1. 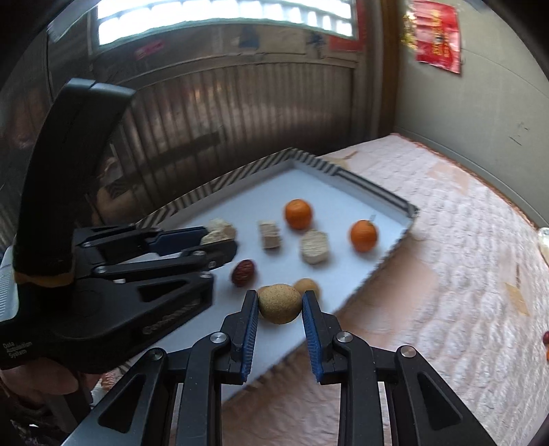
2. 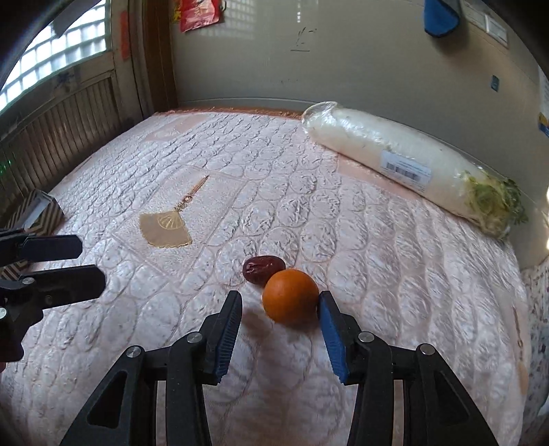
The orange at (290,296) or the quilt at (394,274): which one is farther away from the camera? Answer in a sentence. The farther one is the quilt.
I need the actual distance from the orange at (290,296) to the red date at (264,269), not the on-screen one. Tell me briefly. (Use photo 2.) Roughly 2.9 cm.
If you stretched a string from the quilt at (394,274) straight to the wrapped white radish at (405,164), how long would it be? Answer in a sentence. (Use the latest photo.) I'd say 12.6 cm.
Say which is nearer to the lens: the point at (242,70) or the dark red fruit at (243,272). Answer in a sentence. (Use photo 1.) The dark red fruit at (243,272) sits closer.
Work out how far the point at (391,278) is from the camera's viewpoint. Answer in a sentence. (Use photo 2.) The depth is 14.1 cm.
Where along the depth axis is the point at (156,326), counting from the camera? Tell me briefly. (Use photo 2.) 11.8 cm or so.
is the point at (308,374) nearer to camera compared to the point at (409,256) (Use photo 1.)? yes
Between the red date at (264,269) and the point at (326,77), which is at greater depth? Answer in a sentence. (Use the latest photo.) The point at (326,77) is deeper.
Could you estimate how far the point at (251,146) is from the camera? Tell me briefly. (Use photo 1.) 41.3 cm, roughly.
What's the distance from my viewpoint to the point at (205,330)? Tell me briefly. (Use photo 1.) Depth: 16.5 cm.
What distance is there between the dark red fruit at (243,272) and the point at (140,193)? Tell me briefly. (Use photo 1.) About 27.2 cm, straight-line.
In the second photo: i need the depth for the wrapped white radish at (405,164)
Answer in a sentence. I'd estimate 18.5 cm.
